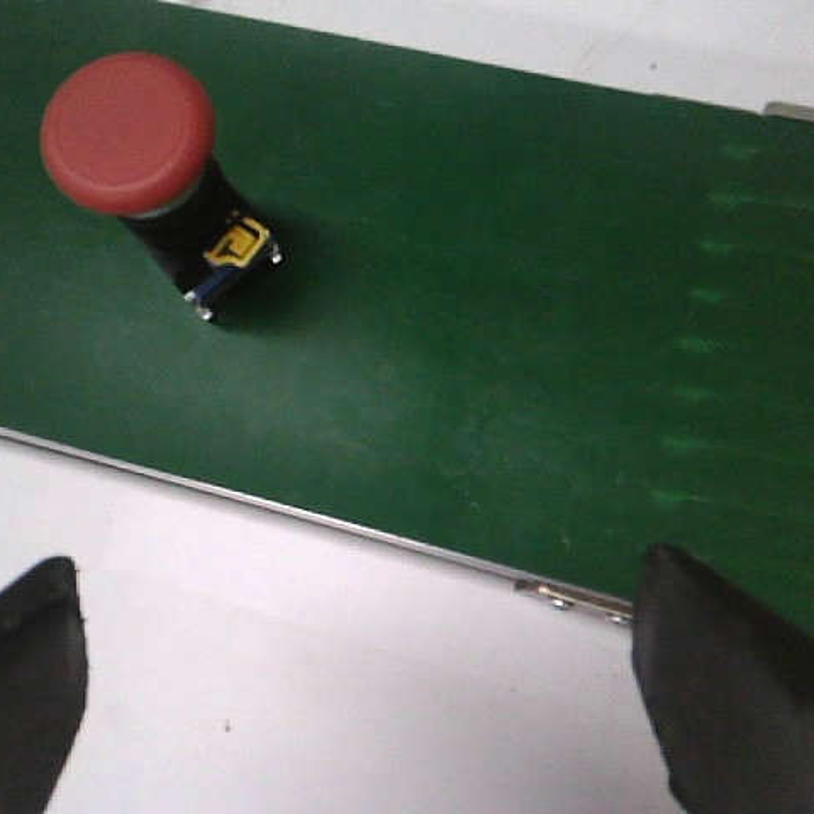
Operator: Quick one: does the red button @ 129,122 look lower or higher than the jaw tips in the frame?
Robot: higher
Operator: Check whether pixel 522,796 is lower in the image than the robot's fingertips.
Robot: yes
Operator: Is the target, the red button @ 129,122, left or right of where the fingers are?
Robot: left
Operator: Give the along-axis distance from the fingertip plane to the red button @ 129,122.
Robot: approximately 8 centimetres
